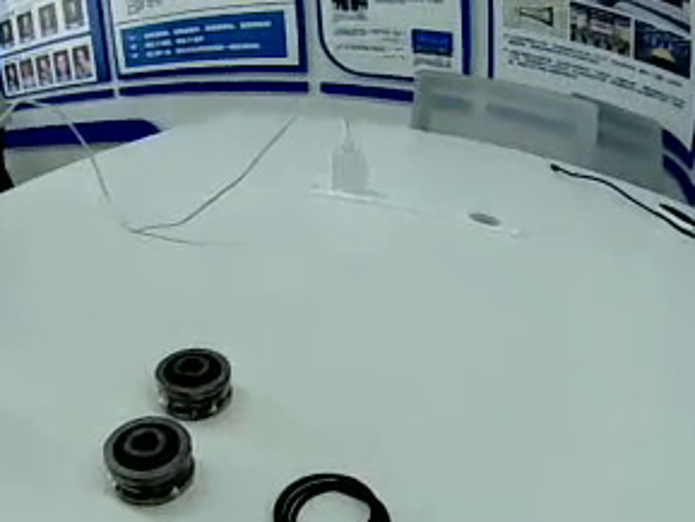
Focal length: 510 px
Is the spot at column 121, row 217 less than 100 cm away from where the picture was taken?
yes
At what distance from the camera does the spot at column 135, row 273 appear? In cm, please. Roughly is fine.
The depth is 41 cm.
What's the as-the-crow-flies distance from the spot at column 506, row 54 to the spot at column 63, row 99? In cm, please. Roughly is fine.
My estimate is 254 cm.
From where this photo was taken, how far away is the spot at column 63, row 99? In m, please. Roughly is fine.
The camera is 2.80 m from the spot at column 63, row 99.
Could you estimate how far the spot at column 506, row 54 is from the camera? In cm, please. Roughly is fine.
Somewhere near 200 cm.
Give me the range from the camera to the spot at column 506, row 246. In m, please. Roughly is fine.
0.52 m from the camera.
